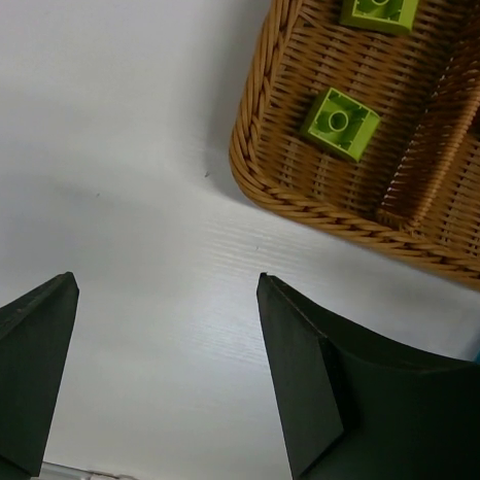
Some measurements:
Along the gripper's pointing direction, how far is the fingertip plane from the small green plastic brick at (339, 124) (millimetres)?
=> 143
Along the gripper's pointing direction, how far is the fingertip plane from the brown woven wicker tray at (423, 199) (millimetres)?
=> 87
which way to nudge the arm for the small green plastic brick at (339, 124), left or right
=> right
